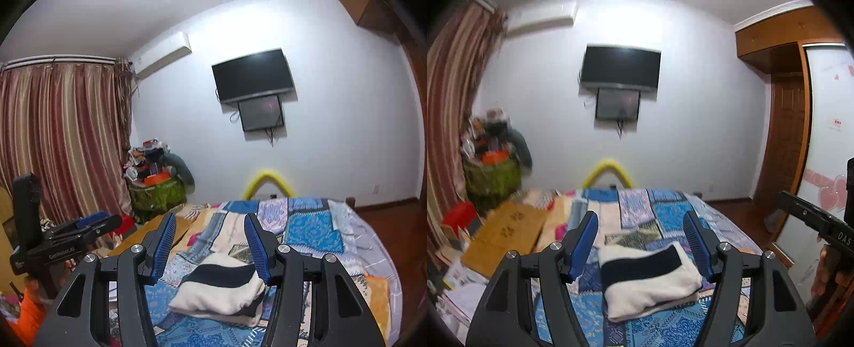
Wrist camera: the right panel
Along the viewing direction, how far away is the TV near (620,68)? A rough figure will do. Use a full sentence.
Seen from the camera, the TV near (620,68) lies at a depth of 130 centimeters.

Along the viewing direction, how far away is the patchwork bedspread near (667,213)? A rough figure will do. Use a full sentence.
Seen from the camera, the patchwork bedspread near (667,213) lies at a depth of 81 centimeters.

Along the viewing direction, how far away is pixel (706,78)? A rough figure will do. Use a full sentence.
Seen from the camera, pixel (706,78) lies at a depth of 153 centimeters.

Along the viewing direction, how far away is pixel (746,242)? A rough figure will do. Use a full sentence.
Seen from the camera, pixel (746,242) lies at a depth of 63 centimeters.

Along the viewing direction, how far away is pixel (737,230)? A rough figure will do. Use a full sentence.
Seen from the camera, pixel (737,230) lies at a depth of 72 centimeters.

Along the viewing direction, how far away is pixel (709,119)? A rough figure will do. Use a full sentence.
Seen from the camera, pixel (709,119) lies at a depth of 169 centimeters.

